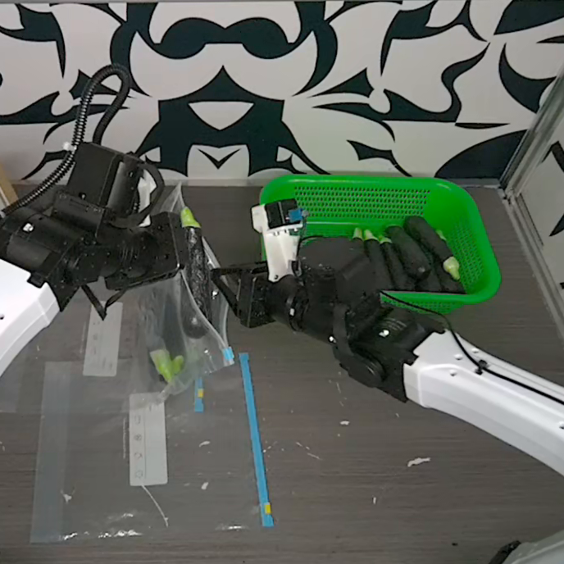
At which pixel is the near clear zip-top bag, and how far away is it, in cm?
(120, 448), 89.7 cm
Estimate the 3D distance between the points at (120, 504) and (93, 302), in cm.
38.4
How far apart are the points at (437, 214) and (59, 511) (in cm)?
77.3
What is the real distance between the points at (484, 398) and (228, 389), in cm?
47.5
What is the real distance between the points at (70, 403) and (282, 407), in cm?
31.9
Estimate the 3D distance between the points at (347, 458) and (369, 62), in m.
0.654
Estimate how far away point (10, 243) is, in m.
0.515
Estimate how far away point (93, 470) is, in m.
0.878
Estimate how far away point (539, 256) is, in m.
1.186
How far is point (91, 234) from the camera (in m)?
0.561
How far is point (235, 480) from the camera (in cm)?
87.5
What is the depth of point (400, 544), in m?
0.820
